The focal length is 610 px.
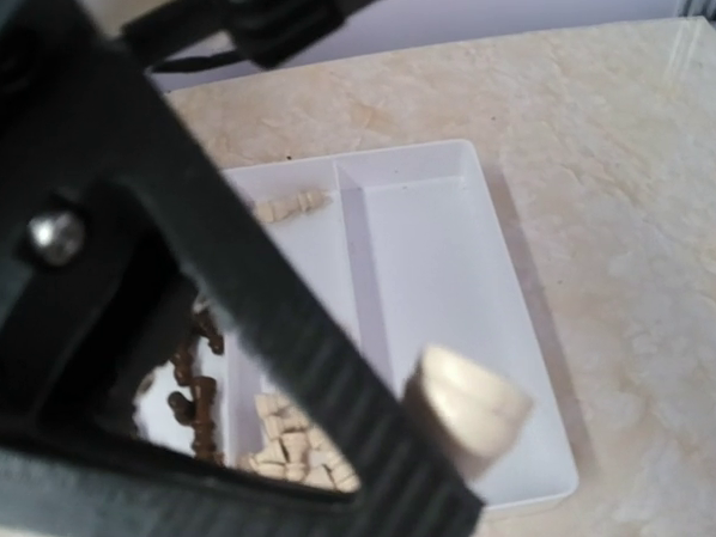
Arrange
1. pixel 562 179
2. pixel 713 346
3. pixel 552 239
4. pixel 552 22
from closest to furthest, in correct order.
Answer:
pixel 713 346 < pixel 552 239 < pixel 562 179 < pixel 552 22

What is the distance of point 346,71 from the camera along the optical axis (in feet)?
1.846

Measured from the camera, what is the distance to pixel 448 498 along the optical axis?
71mm

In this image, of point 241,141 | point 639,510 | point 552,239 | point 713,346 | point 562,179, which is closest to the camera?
point 639,510

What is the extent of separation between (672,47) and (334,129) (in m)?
0.364

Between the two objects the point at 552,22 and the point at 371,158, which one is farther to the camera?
the point at 552,22

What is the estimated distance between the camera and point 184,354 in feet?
1.266

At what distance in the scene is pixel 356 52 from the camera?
2.022 feet

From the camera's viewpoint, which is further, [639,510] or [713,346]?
[713,346]

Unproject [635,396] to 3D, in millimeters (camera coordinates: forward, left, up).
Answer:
(360, -173, -80)

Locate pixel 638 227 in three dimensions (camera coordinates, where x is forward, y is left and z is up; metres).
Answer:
(0.435, -0.211, 0.030)

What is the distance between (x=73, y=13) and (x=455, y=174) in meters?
0.418

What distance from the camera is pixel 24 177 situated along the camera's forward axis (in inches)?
2.56

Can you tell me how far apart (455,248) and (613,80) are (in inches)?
10.16

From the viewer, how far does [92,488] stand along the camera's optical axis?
0.211 ft

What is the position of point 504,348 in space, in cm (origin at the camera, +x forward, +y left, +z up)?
(38.4, -9.4, -5.1)

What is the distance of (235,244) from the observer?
7.0 centimetres

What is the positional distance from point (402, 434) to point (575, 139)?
476 millimetres

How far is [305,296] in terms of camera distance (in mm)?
72

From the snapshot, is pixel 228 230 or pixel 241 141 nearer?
pixel 228 230

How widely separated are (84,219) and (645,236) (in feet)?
1.434

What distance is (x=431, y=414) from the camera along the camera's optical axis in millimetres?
80

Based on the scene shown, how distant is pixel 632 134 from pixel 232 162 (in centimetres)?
34.2
